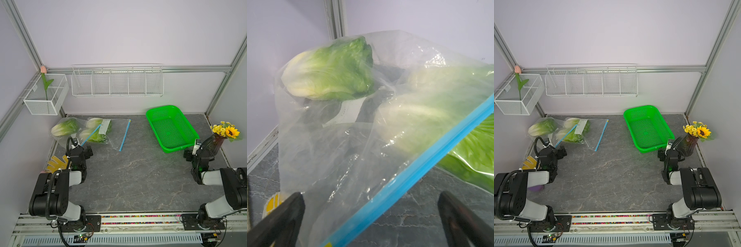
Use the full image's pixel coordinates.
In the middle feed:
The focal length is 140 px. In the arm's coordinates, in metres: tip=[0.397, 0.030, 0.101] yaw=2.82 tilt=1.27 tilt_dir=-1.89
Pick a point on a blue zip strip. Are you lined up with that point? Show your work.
Blue zip strip: pixel (436, 149)
Where the gripper would land if lowered vertically: (368, 229)
Error right in the image ≈ 0.054 m
Error up in the image ≈ 0.031 m
Image right, in the arm's axes = (cos(yaw), sin(yaw)) = (cos(2.82), sin(2.82)) = (-0.949, 0.316)
Image up, in the arm's axes = (-sin(yaw), cos(yaw)) = (-0.316, -0.949)
Move = error right * image right + error up * image up = 0.054 * (-0.949, 0.316) + 0.031 * (-0.316, -0.949) = (-0.061, -0.012) m
Target = tip + move = (0.397, 0.030) + (-0.061, -0.012) = (0.336, 0.018) m
Length of the move = sqrt((-0.061)^2 + (-0.012)^2) = 0.062 m
Lined up (within 0.02 m)? 0.062 >= 0.02, so no
